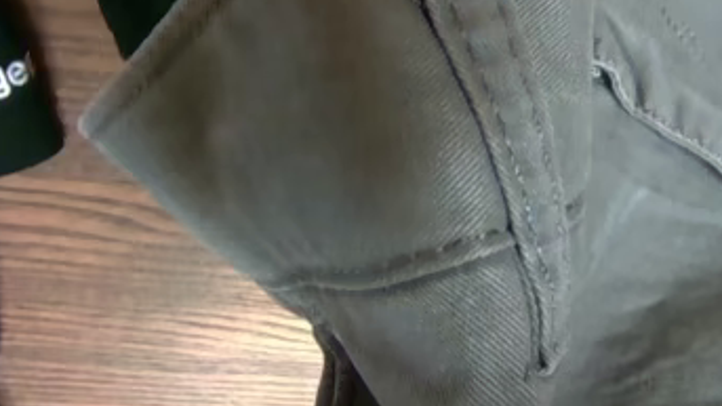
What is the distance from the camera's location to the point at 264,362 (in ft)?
0.966

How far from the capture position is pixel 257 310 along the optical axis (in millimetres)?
285

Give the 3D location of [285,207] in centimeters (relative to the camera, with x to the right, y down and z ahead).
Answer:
(-1.1, 0.1, 10.5)

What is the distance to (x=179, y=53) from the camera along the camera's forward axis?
0.110 meters

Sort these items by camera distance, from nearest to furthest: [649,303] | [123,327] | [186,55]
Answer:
[186,55], [649,303], [123,327]

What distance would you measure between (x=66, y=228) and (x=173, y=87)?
0.603 ft

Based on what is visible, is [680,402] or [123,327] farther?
[123,327]

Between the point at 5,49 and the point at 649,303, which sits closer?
the point at 5,49

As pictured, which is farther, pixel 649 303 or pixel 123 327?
pixel 123 327

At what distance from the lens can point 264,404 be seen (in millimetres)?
302

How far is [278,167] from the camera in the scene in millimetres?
106

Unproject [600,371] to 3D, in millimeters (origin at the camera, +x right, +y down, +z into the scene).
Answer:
(91, 64, 249)

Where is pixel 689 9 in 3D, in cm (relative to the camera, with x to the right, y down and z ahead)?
(12.1, -7.2, 23.8)

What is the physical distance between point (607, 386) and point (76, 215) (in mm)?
208

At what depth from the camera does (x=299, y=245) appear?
10.3 cm

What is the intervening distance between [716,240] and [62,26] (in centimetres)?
24.8

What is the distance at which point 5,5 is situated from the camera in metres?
0.239

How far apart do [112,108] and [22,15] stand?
0.161 meters

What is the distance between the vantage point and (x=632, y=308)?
0.253 meters

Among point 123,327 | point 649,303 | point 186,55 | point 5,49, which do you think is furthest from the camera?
point 123,327

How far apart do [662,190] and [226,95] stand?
0.641 ft

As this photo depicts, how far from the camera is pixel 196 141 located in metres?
0.109

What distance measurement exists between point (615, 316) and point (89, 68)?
0.210m
